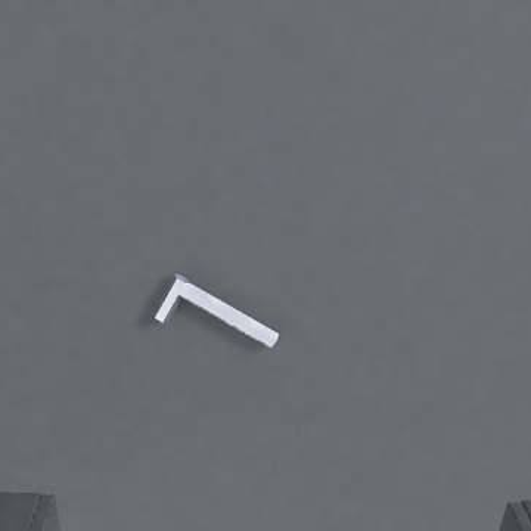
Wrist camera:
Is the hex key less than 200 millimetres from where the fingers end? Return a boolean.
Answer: true
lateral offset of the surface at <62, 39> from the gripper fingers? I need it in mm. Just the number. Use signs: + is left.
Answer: +64
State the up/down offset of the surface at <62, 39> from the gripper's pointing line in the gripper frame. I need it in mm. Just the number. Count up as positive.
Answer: +64
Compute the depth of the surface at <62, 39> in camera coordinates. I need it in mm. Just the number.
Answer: 201
